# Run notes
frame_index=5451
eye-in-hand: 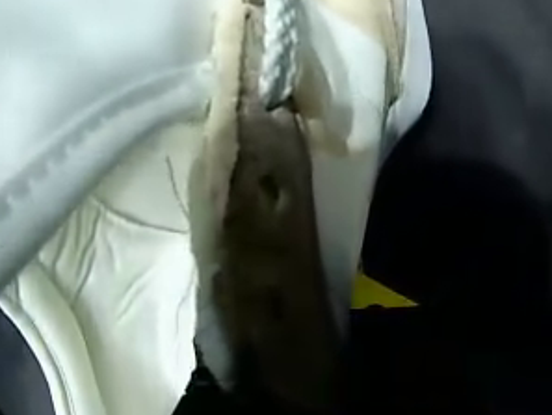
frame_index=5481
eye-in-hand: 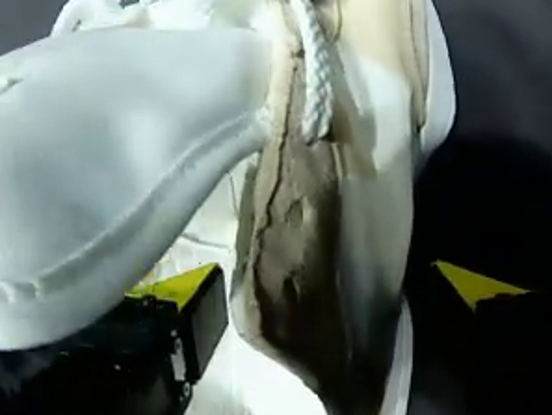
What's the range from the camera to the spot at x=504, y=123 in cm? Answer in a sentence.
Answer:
The spot at x=504, y=123 is at a depth of 13.7 cm.
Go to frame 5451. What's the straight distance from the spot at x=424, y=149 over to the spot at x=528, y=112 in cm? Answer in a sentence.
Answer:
Measured in 3D, the distance from the spot at x=424, y=149 to the spot at x=528, y=112 is 4.6 cm.
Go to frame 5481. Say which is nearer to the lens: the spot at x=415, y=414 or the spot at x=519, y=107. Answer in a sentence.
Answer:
Between the spot at x=415, y=414 and the spot at x=519, y=107, the lens is nearest to the spot at x=519, y=107.
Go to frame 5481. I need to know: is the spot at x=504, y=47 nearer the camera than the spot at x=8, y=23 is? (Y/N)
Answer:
Y
